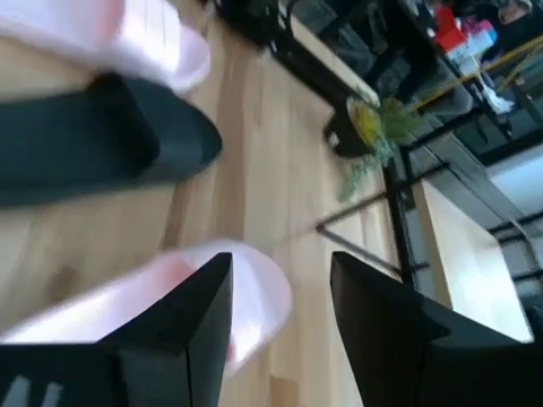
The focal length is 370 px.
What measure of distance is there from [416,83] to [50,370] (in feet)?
11.207

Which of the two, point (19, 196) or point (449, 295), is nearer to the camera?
point (19, 196)

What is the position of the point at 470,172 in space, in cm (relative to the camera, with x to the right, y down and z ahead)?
(237.1, -37.3, 449.8)

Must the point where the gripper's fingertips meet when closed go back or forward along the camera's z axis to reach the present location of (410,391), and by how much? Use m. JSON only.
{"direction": "back", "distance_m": 0.044}

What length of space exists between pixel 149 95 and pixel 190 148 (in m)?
0.054

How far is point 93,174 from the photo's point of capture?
26.4 cm

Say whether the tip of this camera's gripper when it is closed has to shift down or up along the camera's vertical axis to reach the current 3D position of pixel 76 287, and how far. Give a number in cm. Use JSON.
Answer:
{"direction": "down", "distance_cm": 4.0}

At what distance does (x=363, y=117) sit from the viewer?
1.837ft

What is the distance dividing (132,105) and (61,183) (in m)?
0.078

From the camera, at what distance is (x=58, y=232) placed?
0.829 ft

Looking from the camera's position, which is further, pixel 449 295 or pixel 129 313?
pixel 449 295

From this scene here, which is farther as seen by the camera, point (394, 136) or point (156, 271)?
point (394, 136)

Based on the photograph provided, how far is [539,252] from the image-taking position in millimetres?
3848

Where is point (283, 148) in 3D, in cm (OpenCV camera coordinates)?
(1.6, -7.5, 50.5)

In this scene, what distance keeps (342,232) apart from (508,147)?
5.384 m

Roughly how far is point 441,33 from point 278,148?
2.292 meters

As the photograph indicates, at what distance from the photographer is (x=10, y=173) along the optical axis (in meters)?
0.222

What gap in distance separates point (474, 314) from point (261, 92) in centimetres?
37.6

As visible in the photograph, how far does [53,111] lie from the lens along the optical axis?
0.260 m

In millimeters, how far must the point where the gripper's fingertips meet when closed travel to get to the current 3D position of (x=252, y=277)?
192

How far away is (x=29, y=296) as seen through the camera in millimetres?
225

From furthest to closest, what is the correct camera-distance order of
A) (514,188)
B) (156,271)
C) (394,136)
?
(514,188), (394,136), (156,271)

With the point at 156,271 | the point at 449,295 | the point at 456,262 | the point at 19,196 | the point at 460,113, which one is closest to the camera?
the point at 19,196

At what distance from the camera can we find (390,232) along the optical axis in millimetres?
631

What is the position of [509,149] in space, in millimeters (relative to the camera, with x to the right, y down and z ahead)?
(3101, -702, 4917)

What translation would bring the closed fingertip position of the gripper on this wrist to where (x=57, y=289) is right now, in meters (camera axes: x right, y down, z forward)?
(-0.149, 0.039, 0.128)

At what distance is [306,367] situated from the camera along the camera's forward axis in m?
0.369
